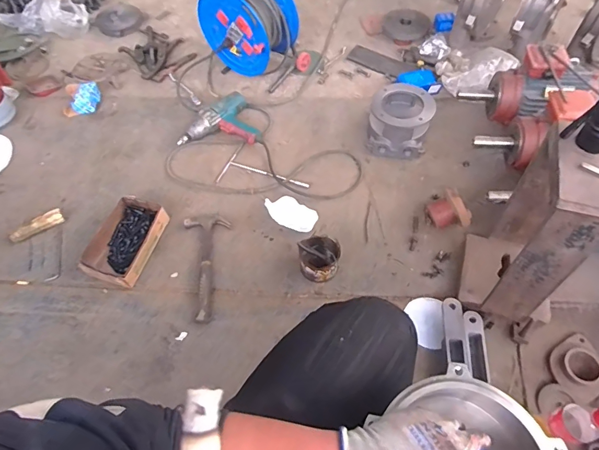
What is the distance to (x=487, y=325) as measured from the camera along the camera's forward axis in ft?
3.10

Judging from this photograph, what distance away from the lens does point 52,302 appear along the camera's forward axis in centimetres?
106.4

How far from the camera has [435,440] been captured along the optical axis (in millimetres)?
409

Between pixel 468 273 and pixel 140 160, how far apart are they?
40.80 inches

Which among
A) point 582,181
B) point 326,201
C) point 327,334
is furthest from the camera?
point 326,201

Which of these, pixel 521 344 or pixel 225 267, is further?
pixel 225 267

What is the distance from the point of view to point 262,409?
492 millimetres

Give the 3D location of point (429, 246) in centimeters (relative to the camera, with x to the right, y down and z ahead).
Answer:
(34.9, 5.8, 108.6)

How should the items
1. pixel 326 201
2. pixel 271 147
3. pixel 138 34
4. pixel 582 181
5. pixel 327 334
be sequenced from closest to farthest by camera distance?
1. pixel 327 334
2. pixel 582 181
3. pixel 326 201
4. pixel 271 147
5. pixel 138 34

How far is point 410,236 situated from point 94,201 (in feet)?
3.05

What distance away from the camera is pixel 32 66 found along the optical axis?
1.65 m

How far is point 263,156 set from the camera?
1.30 metres

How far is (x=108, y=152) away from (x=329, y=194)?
0.73 m

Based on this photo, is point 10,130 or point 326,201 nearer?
point 326,201

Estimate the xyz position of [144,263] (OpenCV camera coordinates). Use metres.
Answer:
(-0.411, 0.101, 1.070)

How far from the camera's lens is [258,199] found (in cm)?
120.2

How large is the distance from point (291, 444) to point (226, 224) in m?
0.81

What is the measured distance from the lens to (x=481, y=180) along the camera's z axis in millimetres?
1211

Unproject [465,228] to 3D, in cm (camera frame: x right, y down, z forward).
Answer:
(44.6, 1.1, 109.0)

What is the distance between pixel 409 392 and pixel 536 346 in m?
0.62

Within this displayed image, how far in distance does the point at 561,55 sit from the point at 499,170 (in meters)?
0.35

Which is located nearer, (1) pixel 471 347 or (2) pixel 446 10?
(1) pixel 471 347

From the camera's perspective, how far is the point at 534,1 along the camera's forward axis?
1.30 metres
